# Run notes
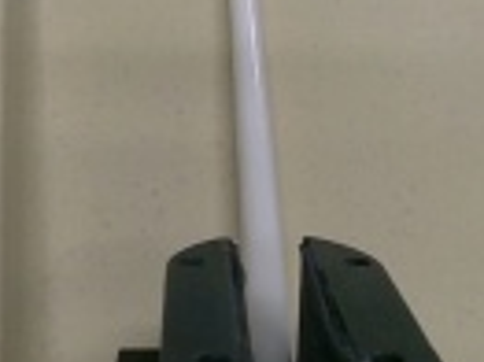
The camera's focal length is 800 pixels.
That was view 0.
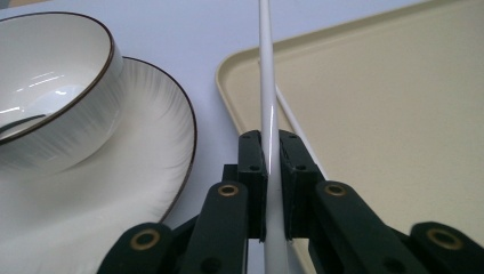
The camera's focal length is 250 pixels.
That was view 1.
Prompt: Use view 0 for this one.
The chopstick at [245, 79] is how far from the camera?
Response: About 5.7 in

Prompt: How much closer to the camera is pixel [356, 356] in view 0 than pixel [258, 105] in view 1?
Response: 5.2 in

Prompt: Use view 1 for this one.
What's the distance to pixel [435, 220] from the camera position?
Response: About 6.0 in

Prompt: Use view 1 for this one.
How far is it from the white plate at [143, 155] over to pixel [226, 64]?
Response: About 4.2 in

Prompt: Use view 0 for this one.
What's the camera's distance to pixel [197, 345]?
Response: About 3.0 in

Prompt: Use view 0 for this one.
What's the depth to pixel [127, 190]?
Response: About 5.0 in

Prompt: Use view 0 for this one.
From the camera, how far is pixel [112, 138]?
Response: About 5.2 in

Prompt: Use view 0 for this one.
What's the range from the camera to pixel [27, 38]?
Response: About 5.4 in

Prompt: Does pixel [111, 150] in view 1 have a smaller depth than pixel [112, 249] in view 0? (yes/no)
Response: No

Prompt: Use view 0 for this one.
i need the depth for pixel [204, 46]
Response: About 5.8 in

